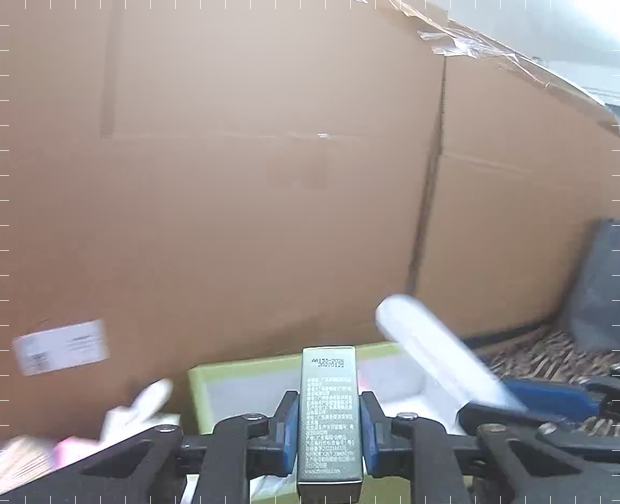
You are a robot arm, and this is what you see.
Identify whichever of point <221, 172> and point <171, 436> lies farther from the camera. point <221, 172>
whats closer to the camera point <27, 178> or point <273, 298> point <27, 178>
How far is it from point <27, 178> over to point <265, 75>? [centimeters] 21.1
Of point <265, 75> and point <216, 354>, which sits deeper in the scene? point <216, 354>
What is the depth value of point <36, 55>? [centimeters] 22.4
